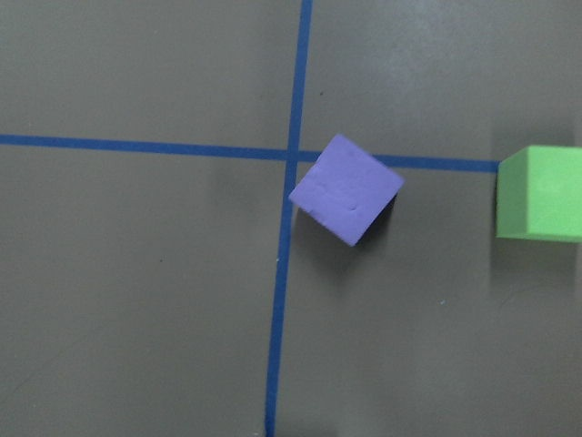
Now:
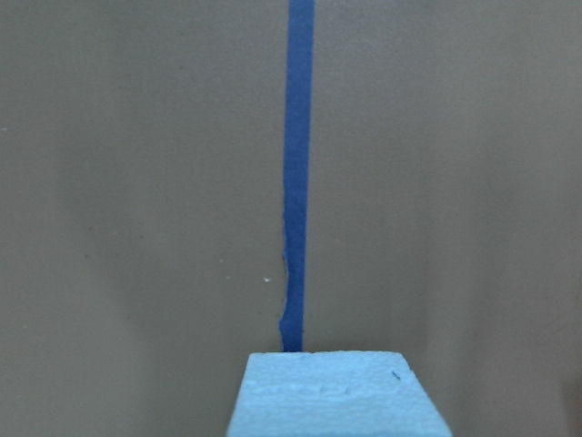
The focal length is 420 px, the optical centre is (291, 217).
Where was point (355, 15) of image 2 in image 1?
[315, 303]
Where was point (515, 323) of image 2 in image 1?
out of view
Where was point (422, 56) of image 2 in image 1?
[348, 325]
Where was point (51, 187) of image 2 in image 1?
[172, 372]
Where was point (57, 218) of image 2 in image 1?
[173, 387]
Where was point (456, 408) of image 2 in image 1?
out of view
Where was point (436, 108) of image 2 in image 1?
[354, 352]
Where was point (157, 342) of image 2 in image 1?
out of view
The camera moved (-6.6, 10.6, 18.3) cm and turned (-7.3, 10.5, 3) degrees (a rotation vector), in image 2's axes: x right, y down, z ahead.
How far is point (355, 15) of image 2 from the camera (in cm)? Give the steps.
Same point in image 1: (315, 303)
Lens distortion: small
With the camera's turn undone = (315, 303) rotated by (7.3, -10.5, -3) degrees = (241, 249)
Disparity in y = 249 − 15 = 234 px
Pixels from centre = 249 − 217 = 32 px
Depth = (focal length × move down − pixels from centre × move ahead) / disparity = (420 × 10.6 − 32 × 18.3) / 234 = (4452 − 585.6) / 234 = 3866.4 / 234 = 16.5 cm
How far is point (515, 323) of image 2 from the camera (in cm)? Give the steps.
Same point in image 1: out of view, so can't triangulate
Estimated depth ≈ 17.4 cm
